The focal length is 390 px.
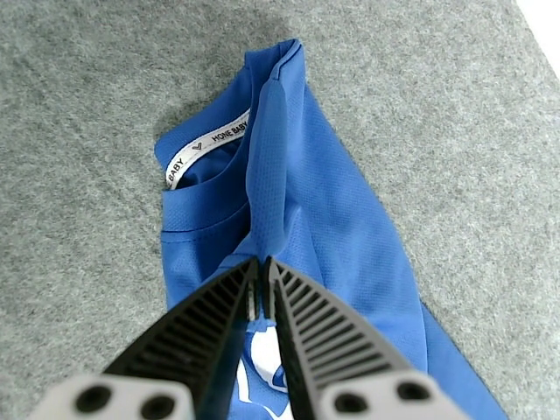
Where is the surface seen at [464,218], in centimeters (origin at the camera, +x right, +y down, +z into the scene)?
(12.2, 0.5, 26.3)

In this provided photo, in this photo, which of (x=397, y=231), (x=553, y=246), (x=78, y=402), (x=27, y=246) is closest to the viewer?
(x=78, y=402)

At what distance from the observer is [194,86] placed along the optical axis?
0.725 feet

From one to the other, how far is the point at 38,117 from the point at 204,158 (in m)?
0.09

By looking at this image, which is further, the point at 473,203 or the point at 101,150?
the point at 473,203

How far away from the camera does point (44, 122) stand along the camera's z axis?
0.20 metres

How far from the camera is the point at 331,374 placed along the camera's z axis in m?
0.08

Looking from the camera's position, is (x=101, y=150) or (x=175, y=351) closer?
(x=175, y=351)

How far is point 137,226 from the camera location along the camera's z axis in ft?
0.69

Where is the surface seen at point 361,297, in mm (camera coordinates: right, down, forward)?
(44, 47, 214)

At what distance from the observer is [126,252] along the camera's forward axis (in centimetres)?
21.0

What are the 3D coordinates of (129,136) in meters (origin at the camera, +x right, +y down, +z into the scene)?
(-0.080, -0.040, 0.212)

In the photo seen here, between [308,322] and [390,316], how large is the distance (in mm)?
138

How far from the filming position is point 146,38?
215mm

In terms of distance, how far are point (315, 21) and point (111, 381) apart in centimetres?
22.7

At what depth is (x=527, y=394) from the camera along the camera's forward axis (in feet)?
0.90

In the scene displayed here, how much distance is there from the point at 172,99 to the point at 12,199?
0.311ft

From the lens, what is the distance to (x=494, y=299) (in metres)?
0.27

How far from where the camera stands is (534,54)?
27.9cm

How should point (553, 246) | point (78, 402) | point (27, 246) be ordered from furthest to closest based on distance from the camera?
point (553, 246)
point (27, 246)
point (78, 402)

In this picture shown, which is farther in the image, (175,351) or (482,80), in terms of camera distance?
(482,80)

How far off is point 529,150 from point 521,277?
0.09m

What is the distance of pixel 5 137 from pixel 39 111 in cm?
2.1
